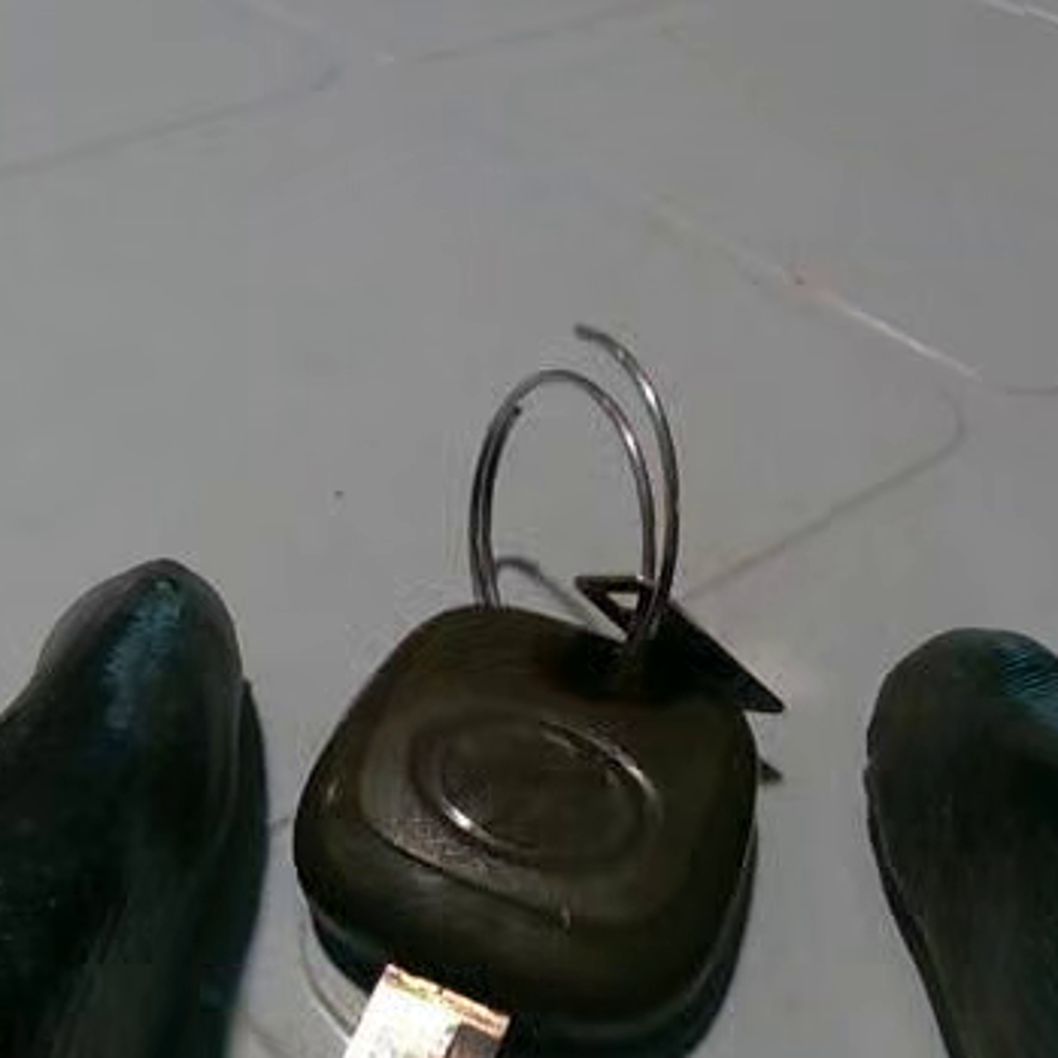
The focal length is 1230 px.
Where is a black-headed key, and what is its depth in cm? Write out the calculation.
Location: (525, 804)
Edges: (336, 948), (698, 1009)
Apparent span = √((698 - 336)² + (1009 - 948)²) = 367 px
True span ≈ 2.9 cm
Depth = focal length × true span / apparent span = 1230 × 2.9 / 367 = 9.7 cm
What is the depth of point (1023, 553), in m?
0.147
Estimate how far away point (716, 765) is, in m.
0.103
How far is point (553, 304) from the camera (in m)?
0.182
